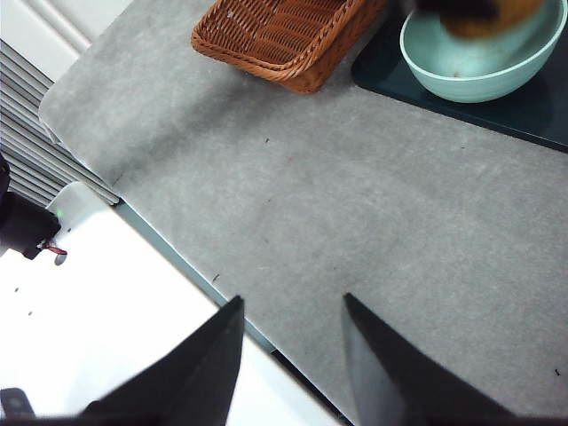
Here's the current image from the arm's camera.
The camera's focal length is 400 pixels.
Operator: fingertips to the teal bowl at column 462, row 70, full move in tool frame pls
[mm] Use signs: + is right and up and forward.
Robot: (155, 60, 283)
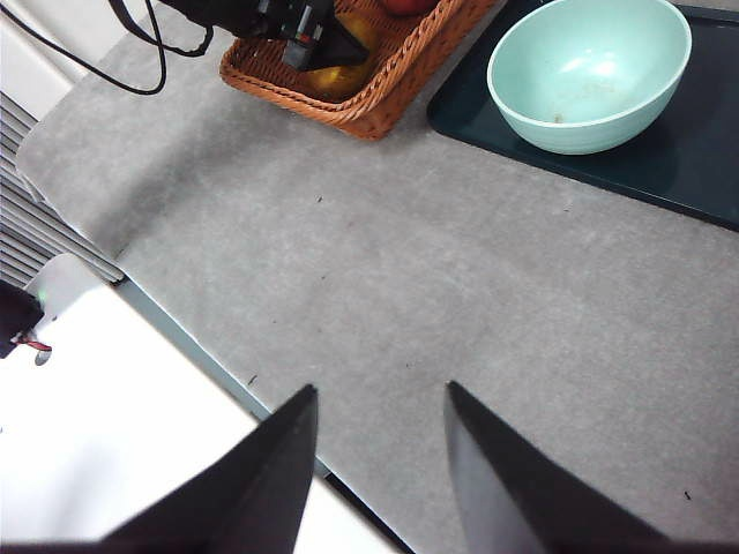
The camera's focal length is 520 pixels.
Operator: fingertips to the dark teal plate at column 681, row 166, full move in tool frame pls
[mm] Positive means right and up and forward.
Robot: (190, 17, 227)
